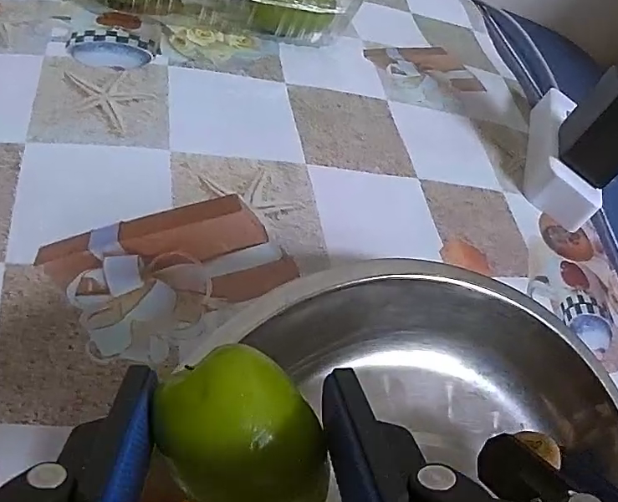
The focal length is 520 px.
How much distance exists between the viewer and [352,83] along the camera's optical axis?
302 millimetres

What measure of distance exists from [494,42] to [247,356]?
42.0cm

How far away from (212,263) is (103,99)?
101 millimetres

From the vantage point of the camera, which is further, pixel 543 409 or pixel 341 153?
pixel 341 153

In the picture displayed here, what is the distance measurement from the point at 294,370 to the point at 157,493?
69 mm

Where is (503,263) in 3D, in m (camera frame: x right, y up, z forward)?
(0.107, -0.007, 0.266)

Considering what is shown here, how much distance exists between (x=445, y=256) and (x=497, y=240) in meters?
0.044

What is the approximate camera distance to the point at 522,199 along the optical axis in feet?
1.009

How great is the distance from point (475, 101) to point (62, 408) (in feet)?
1.057

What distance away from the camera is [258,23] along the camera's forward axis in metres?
0.282

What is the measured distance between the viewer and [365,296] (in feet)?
0.614

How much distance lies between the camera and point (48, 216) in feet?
0.609

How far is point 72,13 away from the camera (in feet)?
0.830

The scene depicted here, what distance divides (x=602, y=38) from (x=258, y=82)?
51.3cm

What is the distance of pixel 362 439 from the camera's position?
0.294 ft

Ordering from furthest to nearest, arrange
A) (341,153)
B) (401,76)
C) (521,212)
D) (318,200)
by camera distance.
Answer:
(401,76)
(521,212)
(341,153)
(318,200)

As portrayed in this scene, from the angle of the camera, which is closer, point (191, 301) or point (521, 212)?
point (191, 301)

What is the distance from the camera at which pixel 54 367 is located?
6.23 inches

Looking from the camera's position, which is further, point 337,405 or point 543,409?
point 543,409

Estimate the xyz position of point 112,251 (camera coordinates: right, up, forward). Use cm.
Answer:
(-7.6, 0.0, 18.8)

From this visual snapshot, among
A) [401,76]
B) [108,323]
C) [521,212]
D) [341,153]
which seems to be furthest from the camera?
[401,76]

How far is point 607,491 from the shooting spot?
0.142m

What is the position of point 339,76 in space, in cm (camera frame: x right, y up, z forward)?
(2.0, 10.6, 30.1)
